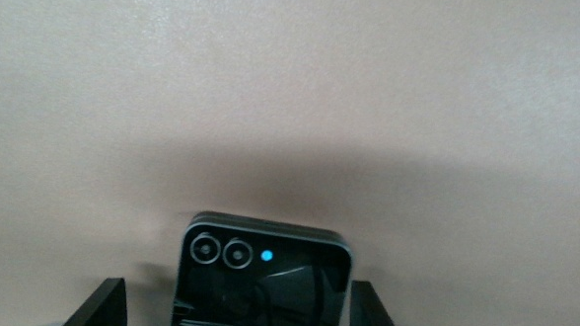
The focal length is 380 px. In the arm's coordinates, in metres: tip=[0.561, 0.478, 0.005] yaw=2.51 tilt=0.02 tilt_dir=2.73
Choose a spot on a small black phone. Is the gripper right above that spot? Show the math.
Small black phone: pixel (258, 306)
Spot straight below the gripper: (241, 289)
Error right in the picture ≈ 0.008 m
Error up in the picture ≈ -0.002 m
Picture right, in the arm's axes = (cos(yaw), sin(yaw)) = (cos(2.51), sin(2.51)) = (-0.807, 0.590)
Picture up, in the arm's axes = (-sin(yaw), cos(yaw)) = (-0.590, -0.807)
Move = error right * picture right + error up * picture up = 0.008 * (-0.807, 0.590) + (-0.002) * (-0.590, -0.807) = (-0.005, 0.006) m
Target = tip + move = (0.561, 0.478) + (-0.005, 0.006) = (0.556, 0.484) m
Length of the move = sqrt((-0.005)^2 + 0.006^2) = 0.008 m
Lined up (within 0.02 m)? 0.008 < 0.02, so yes
